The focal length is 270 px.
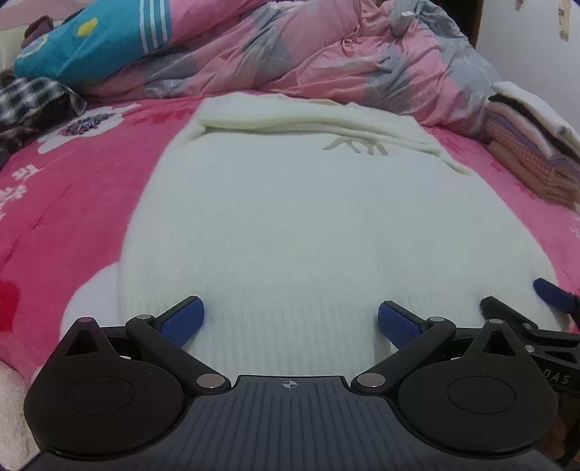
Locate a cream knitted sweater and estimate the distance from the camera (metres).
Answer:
(312, 217), 0.209 metres

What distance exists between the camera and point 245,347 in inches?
4.92

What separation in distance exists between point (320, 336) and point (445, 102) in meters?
0.70

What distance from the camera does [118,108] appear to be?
47.3cm

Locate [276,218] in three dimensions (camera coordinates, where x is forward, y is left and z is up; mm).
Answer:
(203, 11, 15)

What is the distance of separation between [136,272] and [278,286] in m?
0.09

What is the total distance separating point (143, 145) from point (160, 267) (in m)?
0.25

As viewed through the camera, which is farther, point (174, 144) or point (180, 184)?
point (174, 144)

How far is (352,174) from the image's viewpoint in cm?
27.6

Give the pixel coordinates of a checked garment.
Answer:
(33, 101)

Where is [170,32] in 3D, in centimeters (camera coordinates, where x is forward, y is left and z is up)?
(44.0, 27.8, 47.5)

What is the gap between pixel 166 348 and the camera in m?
0.07

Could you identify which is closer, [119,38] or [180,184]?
[180,184]

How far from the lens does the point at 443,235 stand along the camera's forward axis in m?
0.21

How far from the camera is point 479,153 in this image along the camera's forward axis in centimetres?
51.8

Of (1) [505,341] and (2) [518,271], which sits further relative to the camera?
(2) [518,271]

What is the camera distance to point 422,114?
56.8 centimetres

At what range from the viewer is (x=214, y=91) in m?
0.54

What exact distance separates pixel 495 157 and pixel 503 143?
1.86 inches
